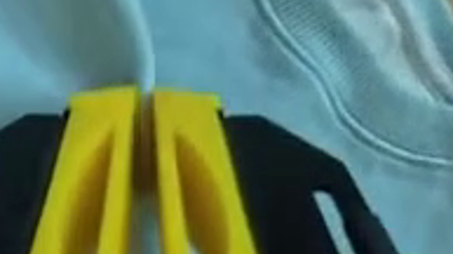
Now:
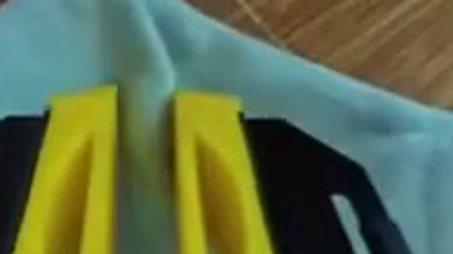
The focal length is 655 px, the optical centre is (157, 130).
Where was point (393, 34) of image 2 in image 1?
out of view
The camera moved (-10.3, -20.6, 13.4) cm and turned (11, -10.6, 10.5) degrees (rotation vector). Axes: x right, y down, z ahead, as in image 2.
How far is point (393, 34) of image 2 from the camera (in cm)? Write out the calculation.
Same point in image 1: out of view, so can't triangulate
Estimated depth ≈ 21.6 cm
